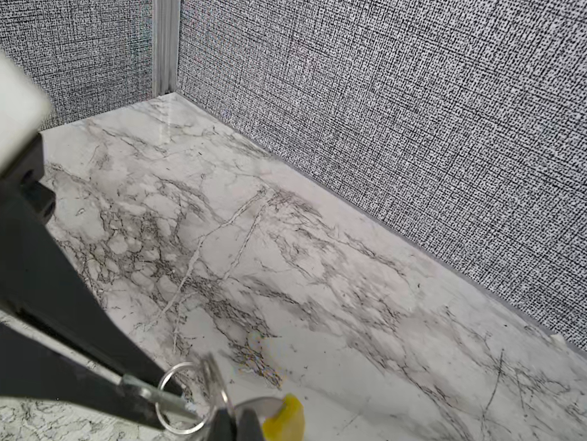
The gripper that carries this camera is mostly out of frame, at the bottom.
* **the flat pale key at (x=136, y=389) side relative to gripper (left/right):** Left.
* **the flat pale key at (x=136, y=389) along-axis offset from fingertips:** 18 mm.
